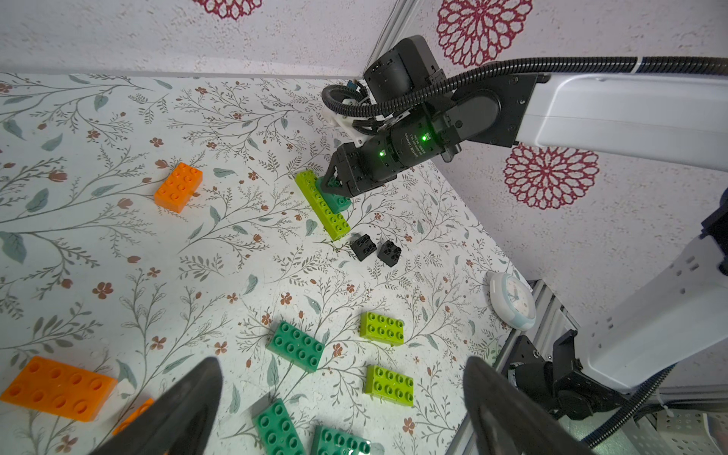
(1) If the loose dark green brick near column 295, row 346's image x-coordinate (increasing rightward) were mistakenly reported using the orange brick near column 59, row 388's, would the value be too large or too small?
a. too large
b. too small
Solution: b
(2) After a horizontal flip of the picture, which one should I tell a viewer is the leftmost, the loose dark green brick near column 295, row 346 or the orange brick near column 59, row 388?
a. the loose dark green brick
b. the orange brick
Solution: a
